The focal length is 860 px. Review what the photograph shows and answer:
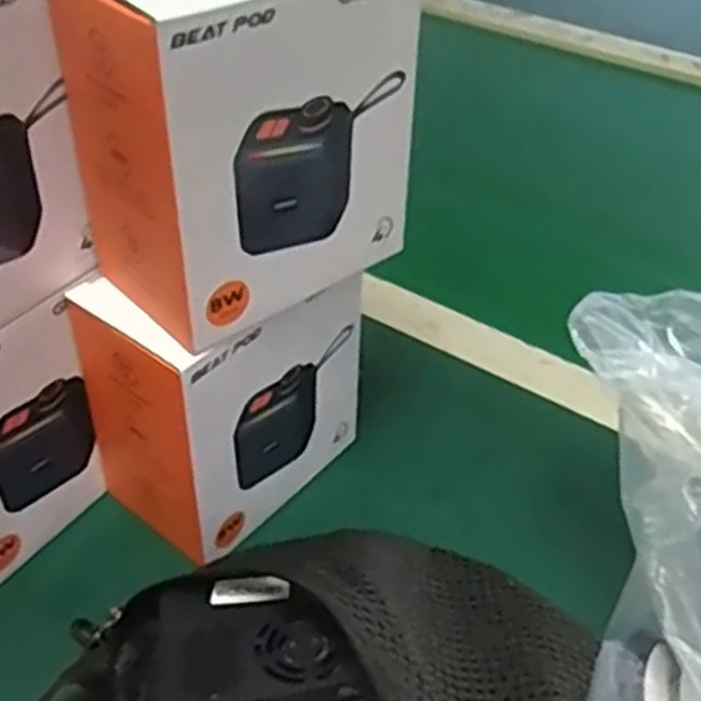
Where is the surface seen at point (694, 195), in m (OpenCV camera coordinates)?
(0.296, -0.133, 0.734)

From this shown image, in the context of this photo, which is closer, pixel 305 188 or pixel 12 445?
pixel 305 188

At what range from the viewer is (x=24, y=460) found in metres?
0.33

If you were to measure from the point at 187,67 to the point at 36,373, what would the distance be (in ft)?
0.47

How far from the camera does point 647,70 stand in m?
0.70

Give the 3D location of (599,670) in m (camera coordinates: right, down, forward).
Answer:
(0.081, 0.104, 0.287)

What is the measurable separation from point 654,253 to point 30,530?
58.0cm

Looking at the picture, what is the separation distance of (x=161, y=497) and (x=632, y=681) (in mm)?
179

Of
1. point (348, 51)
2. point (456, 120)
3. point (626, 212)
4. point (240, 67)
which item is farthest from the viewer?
point (626, 212)

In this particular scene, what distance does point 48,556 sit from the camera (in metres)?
0.36

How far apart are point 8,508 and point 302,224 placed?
160mm

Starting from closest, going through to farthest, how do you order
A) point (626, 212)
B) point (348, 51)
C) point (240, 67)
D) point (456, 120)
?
point (240, 67)
point (348, 51)
point (456, 120)
point (626, 212)

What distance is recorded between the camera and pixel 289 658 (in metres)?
0.26

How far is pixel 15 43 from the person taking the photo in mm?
249

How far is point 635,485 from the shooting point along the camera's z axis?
28.3 cm

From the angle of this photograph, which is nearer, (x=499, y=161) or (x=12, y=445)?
(x=12, y=445)

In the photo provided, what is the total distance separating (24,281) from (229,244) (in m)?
0.08

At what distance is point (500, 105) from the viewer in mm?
663

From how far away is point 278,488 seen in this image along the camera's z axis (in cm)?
37.1

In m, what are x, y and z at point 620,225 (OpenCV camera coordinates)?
(0.231, -0.107, 0.733)

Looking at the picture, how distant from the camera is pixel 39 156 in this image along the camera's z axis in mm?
275

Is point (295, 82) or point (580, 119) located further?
point (580, 119)

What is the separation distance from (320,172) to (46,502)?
180 mm
